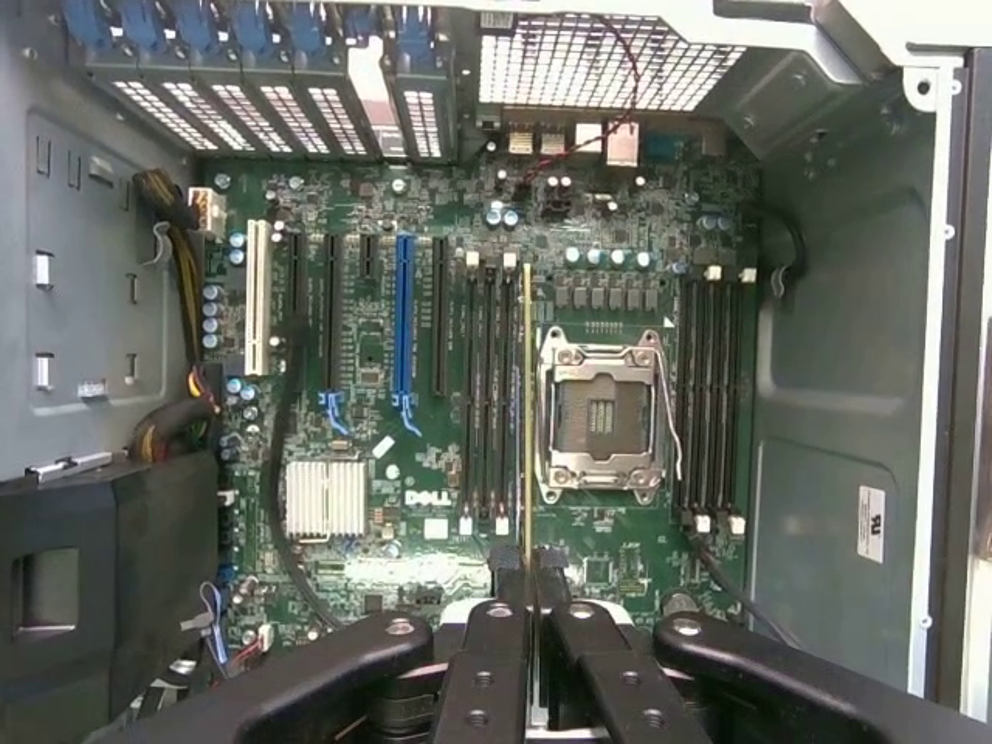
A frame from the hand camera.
If the gripper drifted off the finned silver heatsink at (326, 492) and ended up over the processor socket, which way did it drift, right or left? Answer: right
If a sheet slid horizontally across the camera's lens and covered the processor socket before the finned silver heatsink, which side did it come in from, right or left? Answer: right
